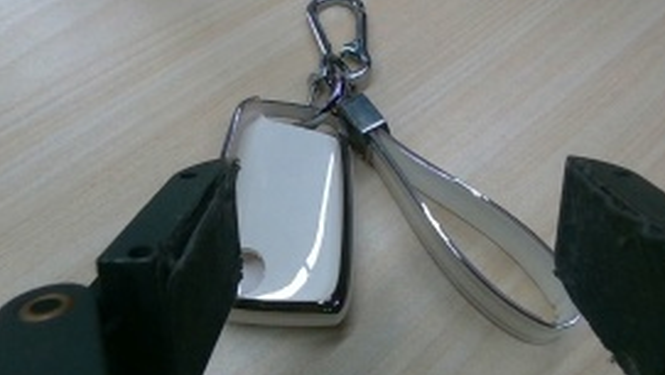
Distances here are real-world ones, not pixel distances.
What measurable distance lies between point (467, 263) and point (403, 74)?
7.8 cm

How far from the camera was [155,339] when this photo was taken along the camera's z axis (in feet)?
0.24

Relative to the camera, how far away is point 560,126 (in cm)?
17.3

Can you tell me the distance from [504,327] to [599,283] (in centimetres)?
6.0

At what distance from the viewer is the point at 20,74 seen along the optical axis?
0.20 m

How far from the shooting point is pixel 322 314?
13.8 centimetres

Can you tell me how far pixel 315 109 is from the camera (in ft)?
0.55

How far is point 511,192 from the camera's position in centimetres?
16.2

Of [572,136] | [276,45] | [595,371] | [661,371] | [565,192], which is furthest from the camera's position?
[276,45]

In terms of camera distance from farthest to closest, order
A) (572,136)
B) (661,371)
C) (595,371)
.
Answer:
(572,136), (595,371), (661,371)

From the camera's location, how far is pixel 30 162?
17.6cm

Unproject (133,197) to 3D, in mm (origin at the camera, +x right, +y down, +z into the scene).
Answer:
(-61, 3, 169)

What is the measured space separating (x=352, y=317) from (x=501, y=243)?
0.05 meters

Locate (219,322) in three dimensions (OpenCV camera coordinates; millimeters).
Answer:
(-19, 22, 91)

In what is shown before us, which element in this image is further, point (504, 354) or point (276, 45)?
point (276, 45)

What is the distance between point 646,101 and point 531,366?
0.10 m

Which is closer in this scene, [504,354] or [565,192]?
[565,192]

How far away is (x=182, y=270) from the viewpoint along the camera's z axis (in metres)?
0.07

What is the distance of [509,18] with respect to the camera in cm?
19.7

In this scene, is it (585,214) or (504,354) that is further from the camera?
(504,354)

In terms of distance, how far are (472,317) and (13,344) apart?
112mm

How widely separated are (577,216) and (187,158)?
0.12 meters

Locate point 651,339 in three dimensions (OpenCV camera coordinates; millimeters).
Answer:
(44, 21, 73)
